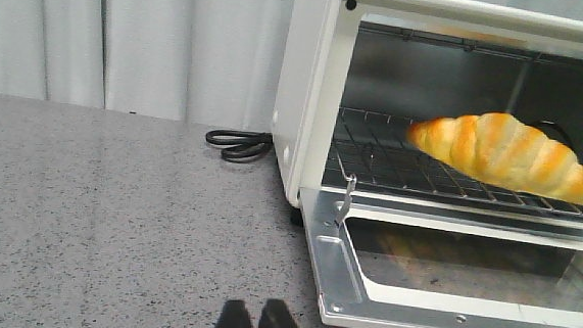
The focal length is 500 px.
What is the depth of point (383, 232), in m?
0.458
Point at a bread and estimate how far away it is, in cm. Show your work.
Position in the image: (499, 151)
Opposite edges: (490, 183), (509, 115)
Apparent span = sqrt((509 - 490)**2 + (183 - 115)**2) = 71 px
True span ~ 5.6 cm
Depth = focal length * true span / apparent span = 500 * 5.6 / 71 = 39.4 cm
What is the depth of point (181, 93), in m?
0.656
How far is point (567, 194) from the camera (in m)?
0.386
